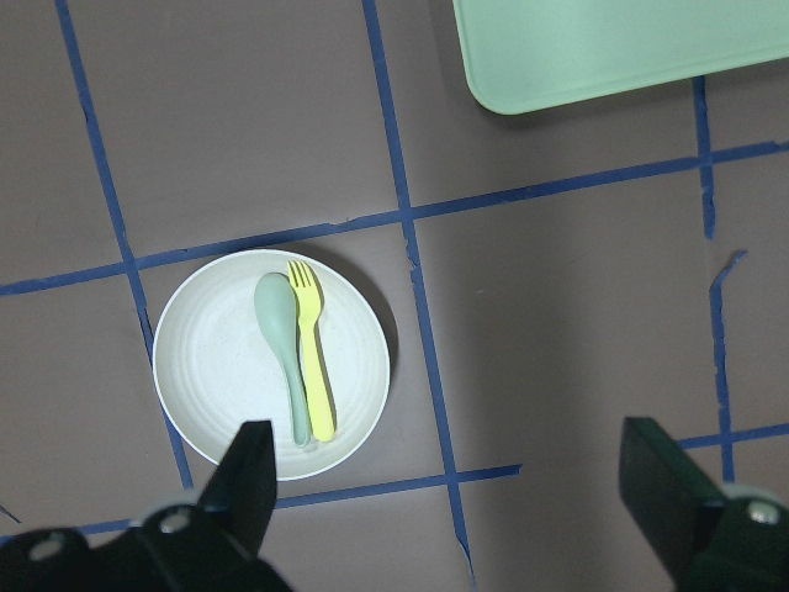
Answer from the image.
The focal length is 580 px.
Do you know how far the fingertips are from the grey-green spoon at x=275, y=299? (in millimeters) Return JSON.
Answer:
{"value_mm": 332}
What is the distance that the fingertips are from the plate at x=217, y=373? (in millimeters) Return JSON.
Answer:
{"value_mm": 387}
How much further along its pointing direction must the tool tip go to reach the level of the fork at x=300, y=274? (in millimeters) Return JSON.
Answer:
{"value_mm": 313}
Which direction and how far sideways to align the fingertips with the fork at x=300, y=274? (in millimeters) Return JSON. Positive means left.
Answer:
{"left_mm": 103}
